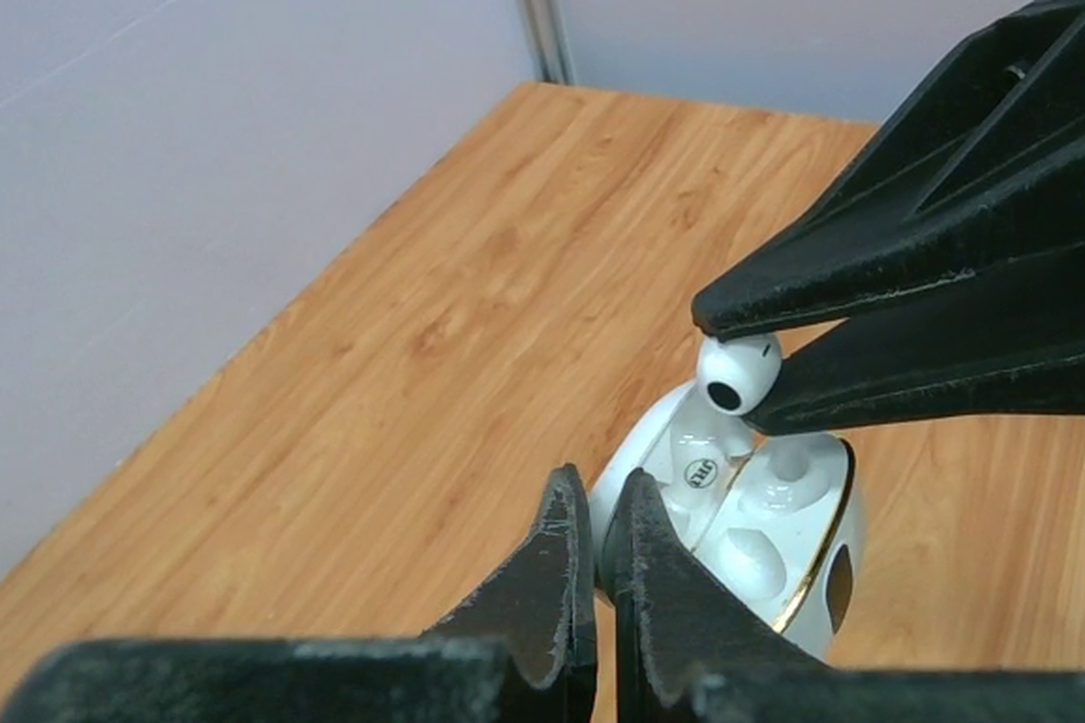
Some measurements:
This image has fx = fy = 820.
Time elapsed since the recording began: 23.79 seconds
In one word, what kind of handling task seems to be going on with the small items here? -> Earbud-handling
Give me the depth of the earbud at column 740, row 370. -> about 14.3 cm
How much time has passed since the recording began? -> 23.79 seconds have passed since the recording began.
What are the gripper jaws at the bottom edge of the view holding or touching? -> The open white case
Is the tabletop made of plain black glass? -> No, it's brown wood-grain.
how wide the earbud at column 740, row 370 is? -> about 1.4 cm
